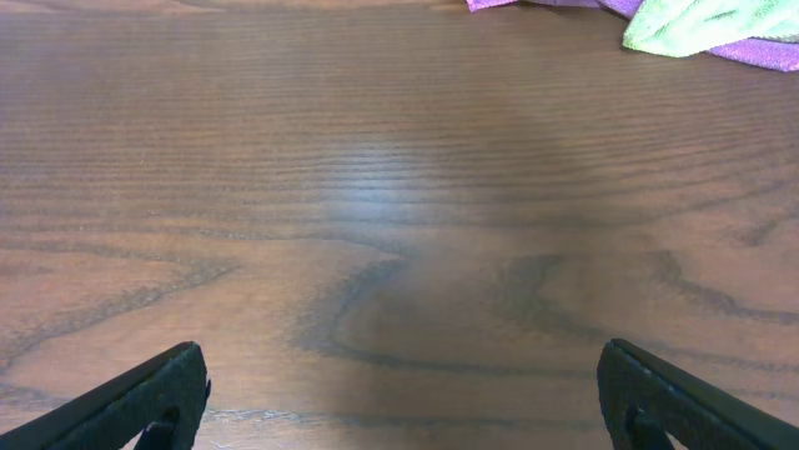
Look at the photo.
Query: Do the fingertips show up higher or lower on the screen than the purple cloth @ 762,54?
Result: Lower.
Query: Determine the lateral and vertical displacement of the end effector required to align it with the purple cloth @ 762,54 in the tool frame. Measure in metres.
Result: 0.229 m to the right, 0.063 m up.
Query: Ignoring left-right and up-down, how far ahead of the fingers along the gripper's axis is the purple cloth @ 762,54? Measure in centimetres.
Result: 20.4 cm.
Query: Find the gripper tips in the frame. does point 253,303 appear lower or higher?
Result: Higher.
